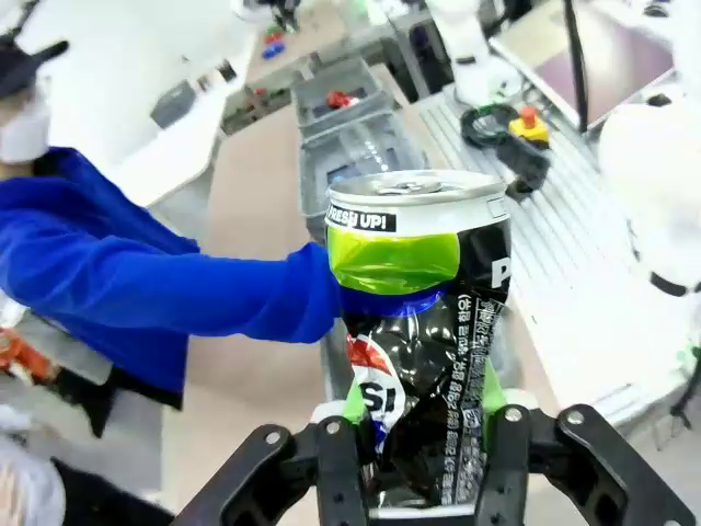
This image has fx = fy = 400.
depth diff pixel column 264, row 53 - pixel column 426, row 350: 164.7cm.
pixel column 141, row 431 depth: 126.9cm.
depth to pixel column 544, row 403: 43.0cm.
depth at pixel column 601, row 483: 7.6cm.
range pixel column 75, row 206 to pixel column 426, row 350: 71.0cm.
Distance (pixel column 536, row 71, pixel column 601, row 483): 110.0cm.
nearer to lens (pixel column 536, row 71 / pixel column 75, row 206): Pixel column 75, row 206.
